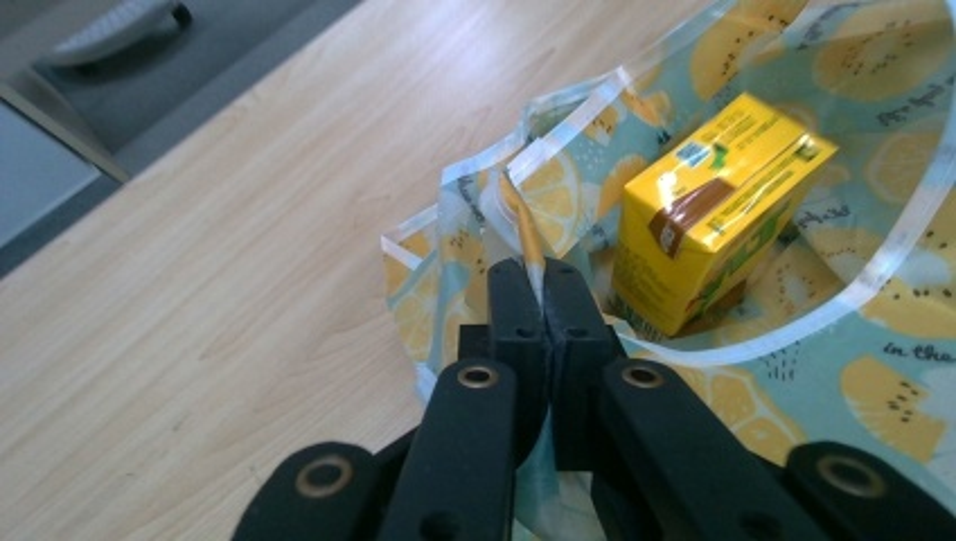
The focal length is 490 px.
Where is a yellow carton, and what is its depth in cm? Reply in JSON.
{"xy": [711, 201], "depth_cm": 16.7}
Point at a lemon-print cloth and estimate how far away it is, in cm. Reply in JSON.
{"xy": [785, 50], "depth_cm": 17.8}
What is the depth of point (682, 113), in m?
0.189
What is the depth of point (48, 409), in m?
0.305
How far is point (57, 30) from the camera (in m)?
1.027
